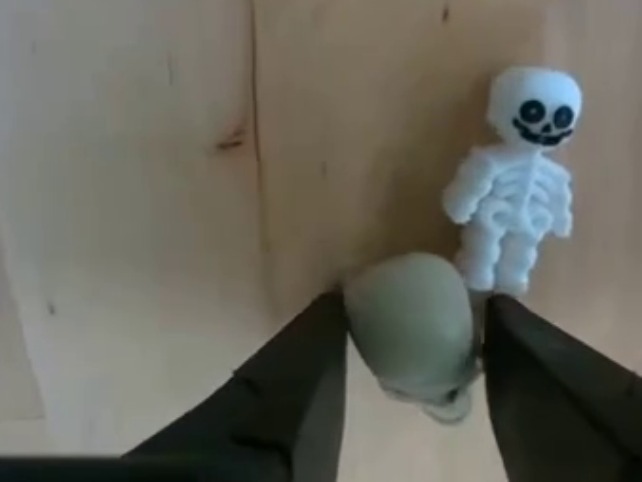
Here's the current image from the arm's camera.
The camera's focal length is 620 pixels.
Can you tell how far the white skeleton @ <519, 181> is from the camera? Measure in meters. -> 0.091 m
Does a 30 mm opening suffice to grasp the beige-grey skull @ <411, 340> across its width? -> yes
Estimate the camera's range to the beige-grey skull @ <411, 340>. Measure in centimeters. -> 9.3 cm
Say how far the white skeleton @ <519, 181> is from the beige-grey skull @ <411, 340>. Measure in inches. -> 1.1 in
